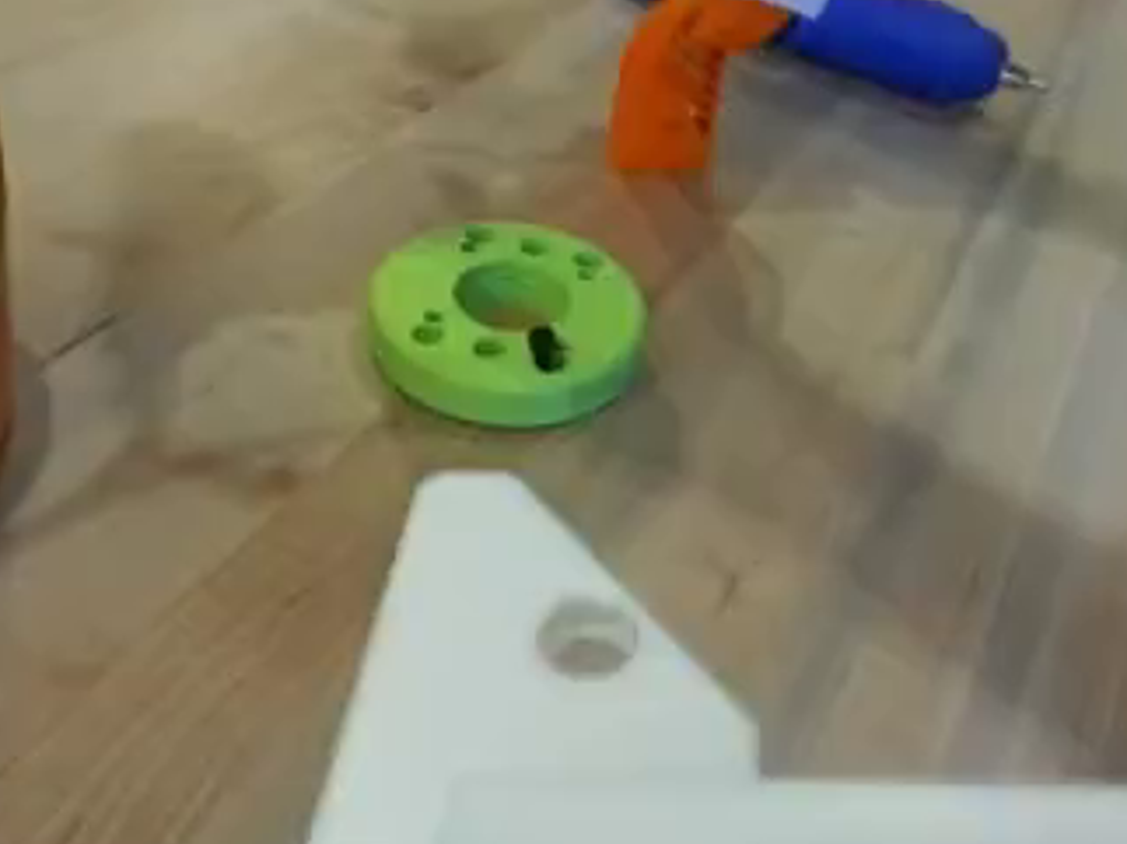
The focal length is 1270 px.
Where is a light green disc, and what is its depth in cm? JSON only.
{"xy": [484, 285], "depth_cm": 43.2}
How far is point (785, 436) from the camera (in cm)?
42.1
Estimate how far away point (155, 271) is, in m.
0.42
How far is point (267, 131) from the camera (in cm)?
49.9
